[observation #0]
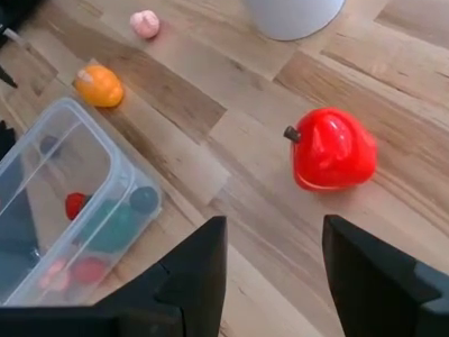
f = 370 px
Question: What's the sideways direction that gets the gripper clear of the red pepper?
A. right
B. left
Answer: B

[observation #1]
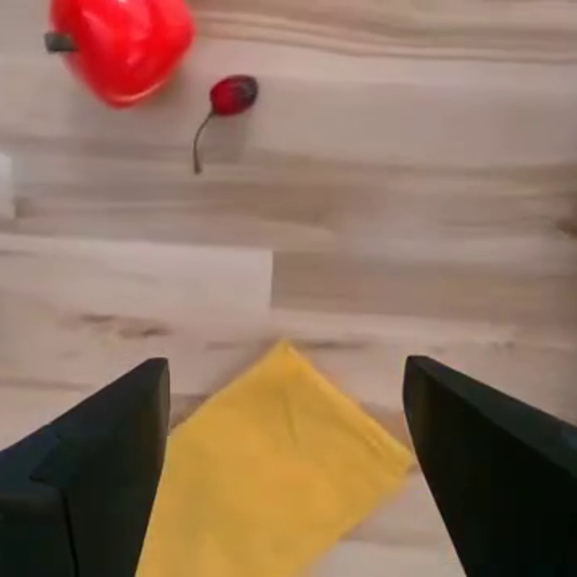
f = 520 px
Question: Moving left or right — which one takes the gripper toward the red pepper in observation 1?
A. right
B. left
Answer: B

